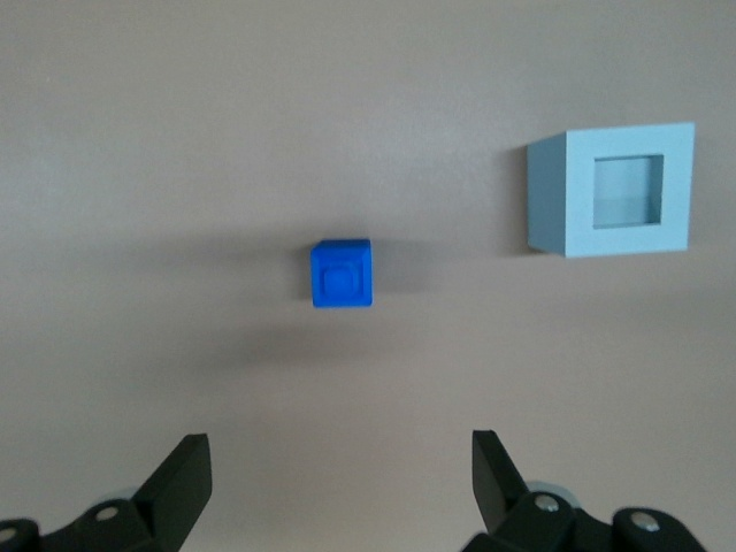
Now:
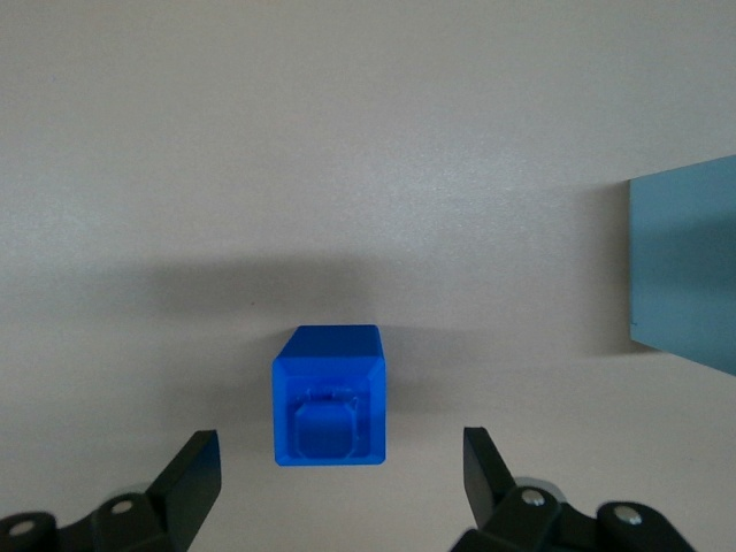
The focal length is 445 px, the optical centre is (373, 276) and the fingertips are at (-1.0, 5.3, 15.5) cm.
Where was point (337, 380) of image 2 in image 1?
[345, 258]
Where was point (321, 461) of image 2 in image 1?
[338, 304]
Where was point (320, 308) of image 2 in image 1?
[334, 229]
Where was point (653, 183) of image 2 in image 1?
[541, 147]
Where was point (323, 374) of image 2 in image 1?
[338, 257]
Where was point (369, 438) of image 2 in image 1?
[363, 290]
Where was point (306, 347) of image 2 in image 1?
[328, 244]
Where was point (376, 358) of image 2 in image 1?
[366, 247]
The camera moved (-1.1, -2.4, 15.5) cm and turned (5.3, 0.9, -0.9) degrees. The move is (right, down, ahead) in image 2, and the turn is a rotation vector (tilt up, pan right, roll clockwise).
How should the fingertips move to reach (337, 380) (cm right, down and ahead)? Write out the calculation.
Match in image 1: (345, 258)
Lens distortion: small
With the camera's turn undone = (345, 258) rotated by (-5.3, -0.9, 0.9) degrees = (338, 299)
Disparity in y = 299 - 380 = -81 px
Pixels from centre = 299 - 276 = 23 px
Depth = (focal length * move down - pixels from centre * move ahead) / disparity = (445 * (-2.4) - 23 * 15.5) / (-81) = (-1068 - 356.5) / (-81) = -1424.5 / (-81) = 17.6 cm
Right of the camera = (x - centre x) * depth / focal length = (337 - 373) * 17.6 / 445 = -1.4 cm
Down from the camera = (y - centre y) * depth / focal length = (380 - 276) * 17.6 / 445 = 4.1 cm
From the fingertips = (right, down, depth) - fingertips = (-1.4, 4.1, 17.6) - (-1.0, 5.3, 15.5) = (-0.4, -1.2, 2.1) cm
If I closed now, would that point be between the fingertips? no
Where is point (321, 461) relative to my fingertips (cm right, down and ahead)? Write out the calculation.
Match in image 1: (338, 304)
Lens distortion: small
With the camera's turn undone = (338, 304) rotated by (-5.3, -0.9, 0.9) degrees = (330, 345)
Disparity in y = 345 - 461 = -116 px
Pixels from centre = 345 - 276 = 69 px
Depth = (focal length * move down - pixels from centre * move ahead) / disparity = (445 * (-2.4) - 69 * 15.5) / (-116) = (-1068 - 1069.5) / (-116) = -2137.5 / (-116) = 18.4 cm
Right of the camera = (x - centre x) * depth / focal length = (321 - 373) * 18.4 / 445 = -2.2 cm
Down from the camera = (y - centre y) * depth / focal length = (461 - 276) * 18.4 / 445 = 7.6 cm
From the fingertips = (right, down, depth) - fingertips = (-2.2, 7.6, 18.4) - (-1.0, 5.3, 15.5) = (-1.2, 2.3, 2.9) cm
If I closed now, would that point be between the fingertips? no
